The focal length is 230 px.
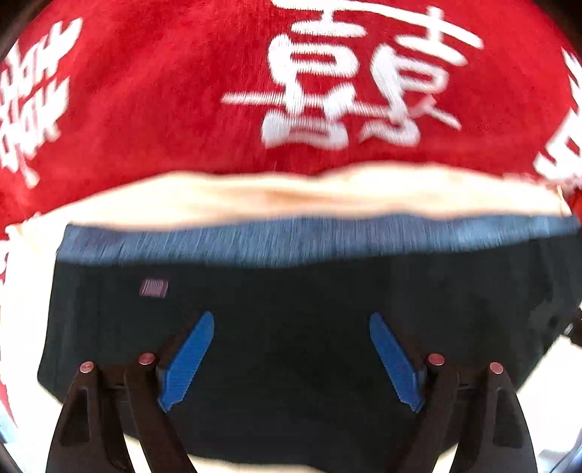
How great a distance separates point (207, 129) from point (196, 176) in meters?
0.049

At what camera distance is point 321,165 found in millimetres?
203

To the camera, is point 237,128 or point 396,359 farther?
point 237,128

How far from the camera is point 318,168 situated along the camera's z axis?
0.205 meters

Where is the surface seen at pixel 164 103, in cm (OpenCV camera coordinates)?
(-10.1, -10.9, 14.0)

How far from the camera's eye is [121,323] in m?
0.161

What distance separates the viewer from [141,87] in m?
0.125

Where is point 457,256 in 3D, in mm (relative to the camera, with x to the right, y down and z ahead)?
(170, 17, 188)

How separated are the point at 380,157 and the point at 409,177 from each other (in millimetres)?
36

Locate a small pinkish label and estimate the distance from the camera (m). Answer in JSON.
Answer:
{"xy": [153, 288], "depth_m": 0.178}

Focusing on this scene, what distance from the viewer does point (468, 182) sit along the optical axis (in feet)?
0.678

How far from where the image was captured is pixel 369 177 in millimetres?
201

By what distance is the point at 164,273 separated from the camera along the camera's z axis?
0.185m

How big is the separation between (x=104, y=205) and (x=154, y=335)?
0.154 meters

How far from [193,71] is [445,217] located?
0.270 meters

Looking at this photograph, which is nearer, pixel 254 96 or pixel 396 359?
pixel 396 359

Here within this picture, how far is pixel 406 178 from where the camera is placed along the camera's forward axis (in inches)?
7.85

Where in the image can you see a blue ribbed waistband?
(307, 238)

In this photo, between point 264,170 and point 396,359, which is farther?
point 264,170
